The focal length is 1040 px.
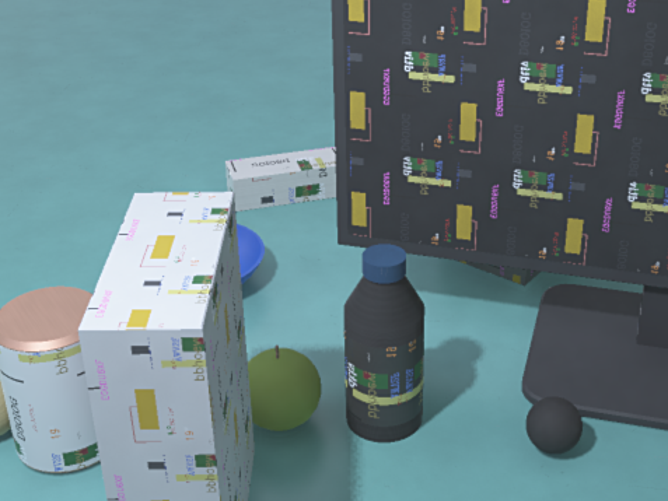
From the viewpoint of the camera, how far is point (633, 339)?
82.8 cm

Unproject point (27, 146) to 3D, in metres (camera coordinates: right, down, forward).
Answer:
(-0.348, -0.119, 1.199)

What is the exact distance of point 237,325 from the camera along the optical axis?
0.65m

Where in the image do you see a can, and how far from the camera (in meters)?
(46, 378), 0.686 meters

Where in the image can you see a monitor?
(635, 83)

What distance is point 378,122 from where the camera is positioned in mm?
781

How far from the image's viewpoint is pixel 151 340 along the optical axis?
51.9 centimetres

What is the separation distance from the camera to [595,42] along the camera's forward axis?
700mm

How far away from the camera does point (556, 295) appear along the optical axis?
34.86 inches

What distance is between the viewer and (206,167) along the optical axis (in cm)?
114.2

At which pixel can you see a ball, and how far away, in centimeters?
(553, 426), 70.7 centimeters

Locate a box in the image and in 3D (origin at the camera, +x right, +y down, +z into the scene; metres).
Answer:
(172, 403), at (-0.082, 0.078, 0.539)

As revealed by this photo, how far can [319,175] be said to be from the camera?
3.461 feet

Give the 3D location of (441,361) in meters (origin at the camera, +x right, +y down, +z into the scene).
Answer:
(0.086, 0.089, 0.827)

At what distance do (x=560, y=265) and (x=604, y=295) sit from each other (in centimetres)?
10.8
